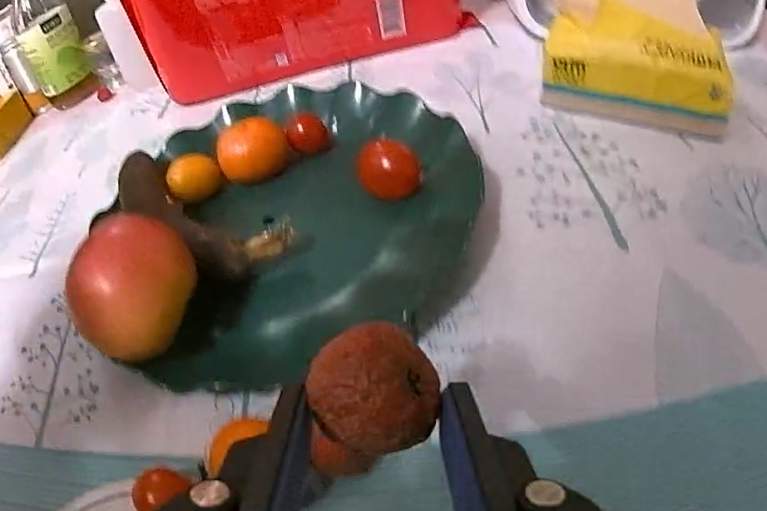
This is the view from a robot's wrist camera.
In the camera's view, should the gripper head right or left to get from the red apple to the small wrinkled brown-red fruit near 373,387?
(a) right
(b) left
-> a
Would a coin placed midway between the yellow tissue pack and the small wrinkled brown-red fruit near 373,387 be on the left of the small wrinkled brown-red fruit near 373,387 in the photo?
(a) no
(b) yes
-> a
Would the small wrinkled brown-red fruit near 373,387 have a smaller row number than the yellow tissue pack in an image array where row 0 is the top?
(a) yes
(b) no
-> b
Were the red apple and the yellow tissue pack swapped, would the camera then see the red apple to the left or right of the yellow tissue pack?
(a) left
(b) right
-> b
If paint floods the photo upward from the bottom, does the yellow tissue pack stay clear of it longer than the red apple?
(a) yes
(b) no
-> a
